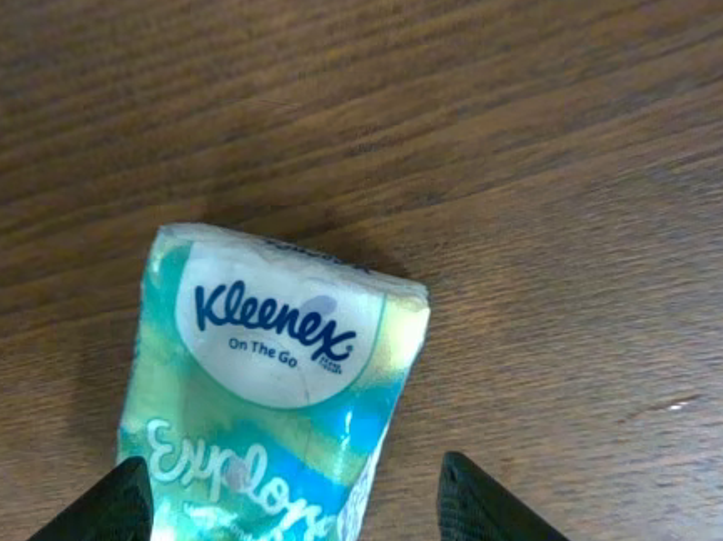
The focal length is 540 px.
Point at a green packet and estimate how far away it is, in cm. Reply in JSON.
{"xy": [281, 333], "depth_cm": 9.5}
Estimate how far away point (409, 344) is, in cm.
9.5
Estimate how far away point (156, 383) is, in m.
0.10
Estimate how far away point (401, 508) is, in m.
0.13
